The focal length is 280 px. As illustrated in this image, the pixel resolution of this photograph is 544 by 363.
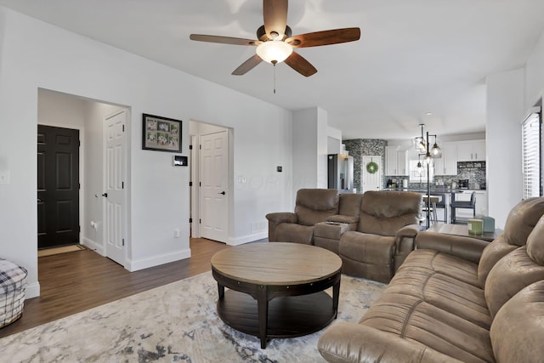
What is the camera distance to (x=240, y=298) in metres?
2.37

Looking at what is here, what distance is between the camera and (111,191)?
12.7 ft

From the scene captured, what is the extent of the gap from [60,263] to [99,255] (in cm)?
49

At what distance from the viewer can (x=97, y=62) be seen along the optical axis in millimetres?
3068

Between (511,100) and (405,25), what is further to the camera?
(511,100)

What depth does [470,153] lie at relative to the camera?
8.45m

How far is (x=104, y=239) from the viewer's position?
4.09m

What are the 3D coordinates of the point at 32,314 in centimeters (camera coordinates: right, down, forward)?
(-196, 109, 230)

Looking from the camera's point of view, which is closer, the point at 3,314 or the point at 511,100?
the point at 3,314

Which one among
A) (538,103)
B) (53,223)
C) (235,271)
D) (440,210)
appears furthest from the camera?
(440,210)

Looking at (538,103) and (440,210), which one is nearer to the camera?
(538,103)

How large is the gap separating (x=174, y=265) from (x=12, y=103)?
2362 millimetres

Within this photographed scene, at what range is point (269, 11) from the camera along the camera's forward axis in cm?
191

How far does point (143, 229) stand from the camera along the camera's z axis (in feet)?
11.6

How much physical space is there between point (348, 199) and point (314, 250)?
1689 mm

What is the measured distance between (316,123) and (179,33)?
3.39 metres

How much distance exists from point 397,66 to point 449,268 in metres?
2.71

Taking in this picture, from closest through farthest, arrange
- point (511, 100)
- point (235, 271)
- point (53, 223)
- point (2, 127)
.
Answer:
point (235, 271), point (2, 127), point (511, 100), point (53, 223)

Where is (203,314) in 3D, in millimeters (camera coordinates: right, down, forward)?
(-560, 1085, 2303)

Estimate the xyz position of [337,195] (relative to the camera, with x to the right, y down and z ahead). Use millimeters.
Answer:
(970, 203, 4195)

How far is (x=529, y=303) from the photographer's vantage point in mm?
960

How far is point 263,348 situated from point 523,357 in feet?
4.66

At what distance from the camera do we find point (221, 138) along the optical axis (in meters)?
4.93
